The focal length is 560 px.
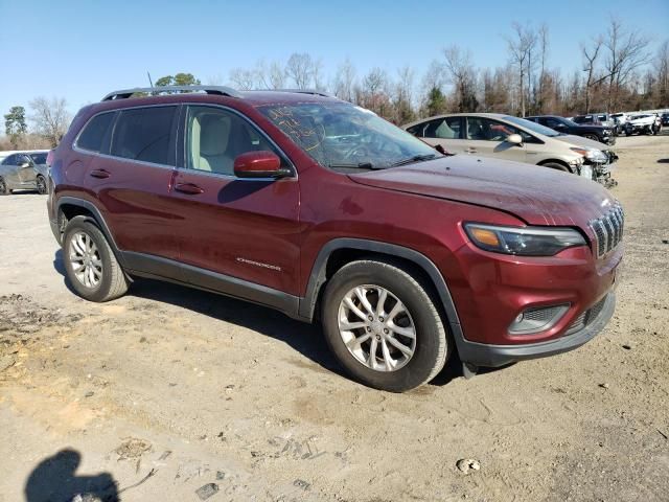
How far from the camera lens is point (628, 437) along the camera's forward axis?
2.89 meters

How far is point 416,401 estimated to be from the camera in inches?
132

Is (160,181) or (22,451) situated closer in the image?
(22,451)

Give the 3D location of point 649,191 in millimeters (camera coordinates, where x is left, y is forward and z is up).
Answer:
(-6274, 11086, 1176)

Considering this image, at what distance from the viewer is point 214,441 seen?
3.00 m

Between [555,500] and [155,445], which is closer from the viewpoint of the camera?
[555,500]

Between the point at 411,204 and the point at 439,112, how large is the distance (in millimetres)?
56837

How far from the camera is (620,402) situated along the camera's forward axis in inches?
127

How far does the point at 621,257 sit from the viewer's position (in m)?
3.55

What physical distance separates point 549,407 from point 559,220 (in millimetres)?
1096

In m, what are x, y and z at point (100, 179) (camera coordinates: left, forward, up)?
(2.06, 4.90, 0.63)

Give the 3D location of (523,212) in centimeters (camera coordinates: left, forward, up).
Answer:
(-100, 294, 20)

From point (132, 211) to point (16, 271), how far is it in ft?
10.4

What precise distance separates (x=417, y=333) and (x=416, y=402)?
18.0 inches

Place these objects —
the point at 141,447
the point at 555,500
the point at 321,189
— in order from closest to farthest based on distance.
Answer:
the point at 555,500, the point at 141,447, the point at 321,189

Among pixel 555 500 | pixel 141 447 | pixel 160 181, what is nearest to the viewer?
pixel 555 500

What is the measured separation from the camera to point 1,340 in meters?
4.53

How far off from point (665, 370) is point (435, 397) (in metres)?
1.52

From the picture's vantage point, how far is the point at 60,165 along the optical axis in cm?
541

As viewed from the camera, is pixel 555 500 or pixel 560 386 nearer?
pixel 555 500

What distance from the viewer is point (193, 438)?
120 inches

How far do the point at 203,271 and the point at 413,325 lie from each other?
1762 mm

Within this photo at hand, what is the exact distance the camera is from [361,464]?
277 cm
